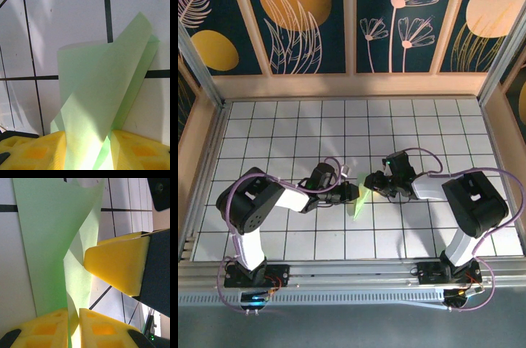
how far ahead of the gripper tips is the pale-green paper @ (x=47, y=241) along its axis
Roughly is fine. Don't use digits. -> one inch
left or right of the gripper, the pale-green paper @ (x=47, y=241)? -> left
